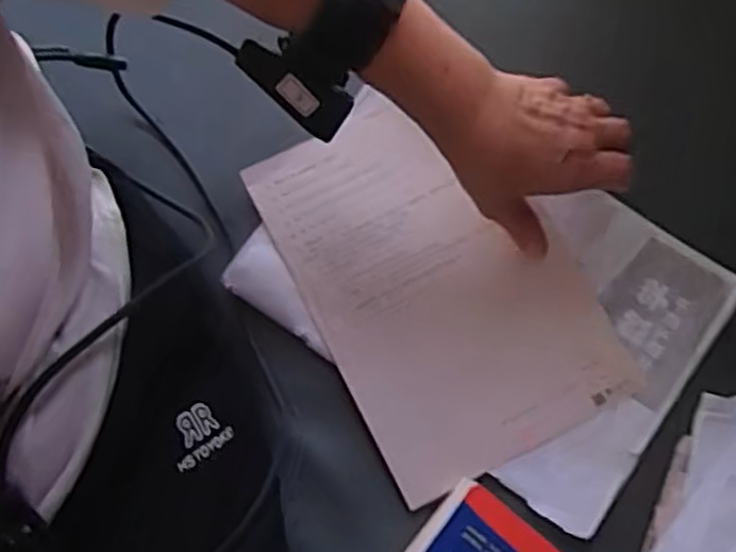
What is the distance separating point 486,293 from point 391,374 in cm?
8.6

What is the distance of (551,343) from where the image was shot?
0.520 m

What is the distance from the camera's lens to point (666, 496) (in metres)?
0.487

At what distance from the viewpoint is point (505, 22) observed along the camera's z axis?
65.6cm

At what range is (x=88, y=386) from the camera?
35.9 cm

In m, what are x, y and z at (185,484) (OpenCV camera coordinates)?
(-0.099, 0.113, 0.407)

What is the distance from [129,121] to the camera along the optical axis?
1.790ft

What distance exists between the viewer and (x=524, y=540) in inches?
18.74

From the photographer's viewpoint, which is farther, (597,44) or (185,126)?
(597,44)

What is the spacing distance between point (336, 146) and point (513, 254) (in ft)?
0.473

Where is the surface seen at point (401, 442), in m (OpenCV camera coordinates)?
(0.022, 0.111, 0.506)

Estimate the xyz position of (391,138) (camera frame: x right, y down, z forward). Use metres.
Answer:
(0.016, -0.097, 0.540)

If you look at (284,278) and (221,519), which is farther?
(284,278)

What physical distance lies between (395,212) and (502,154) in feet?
0.390

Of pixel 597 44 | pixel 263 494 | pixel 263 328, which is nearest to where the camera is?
pixel 263 494

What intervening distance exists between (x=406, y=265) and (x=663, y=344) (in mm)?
179

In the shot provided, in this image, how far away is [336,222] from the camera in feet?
1.739

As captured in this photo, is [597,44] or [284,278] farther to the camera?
[597,44]

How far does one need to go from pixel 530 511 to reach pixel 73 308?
0.315 m

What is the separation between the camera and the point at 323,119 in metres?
0.431

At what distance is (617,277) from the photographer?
0.532 m

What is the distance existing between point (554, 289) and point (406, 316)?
102 millimetres

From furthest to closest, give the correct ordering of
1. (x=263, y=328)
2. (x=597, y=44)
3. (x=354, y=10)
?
(x=597, y=44)
(x=263, y=328)
(x=354, y=10)
